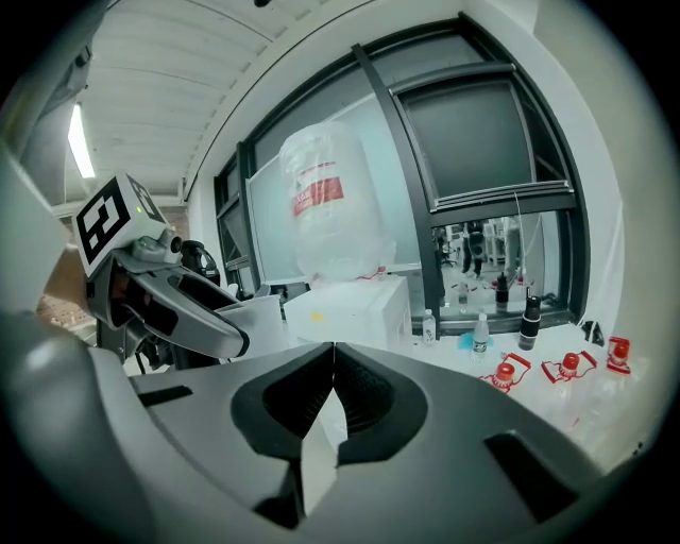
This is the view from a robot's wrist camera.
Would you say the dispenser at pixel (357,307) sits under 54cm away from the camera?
Yes.

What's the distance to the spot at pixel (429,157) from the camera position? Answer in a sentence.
The spot at pixel (429,157) is at a depth of 73.8cm.

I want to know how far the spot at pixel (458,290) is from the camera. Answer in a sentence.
The spot at pixel (458,290) has a depth from the camera of 83.9cm.

